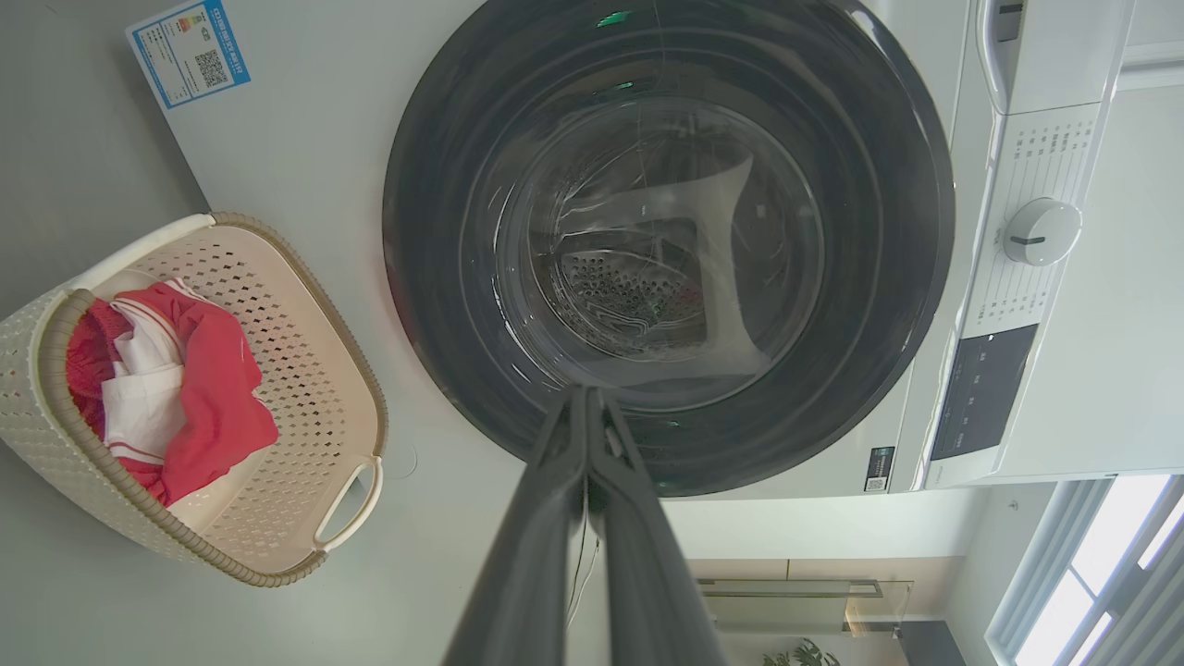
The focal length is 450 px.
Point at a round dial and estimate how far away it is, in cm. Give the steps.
Location: (1046, 241)
Opposite edges: (1034, 264), (1050, 199)
Apparent size = sqrt((1050 - 1034)**2 + (264 - 199)**2) = 67 px
Actual size ~ 4.9 cm
Distance = focal length * actual size / apparent size = 450 * 4.9 / 67 = 32.9 cm
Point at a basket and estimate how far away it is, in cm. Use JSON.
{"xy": [244, 525], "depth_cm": 41.9}
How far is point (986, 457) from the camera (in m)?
0.445
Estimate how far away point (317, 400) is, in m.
0.494
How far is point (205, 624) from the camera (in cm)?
42.2
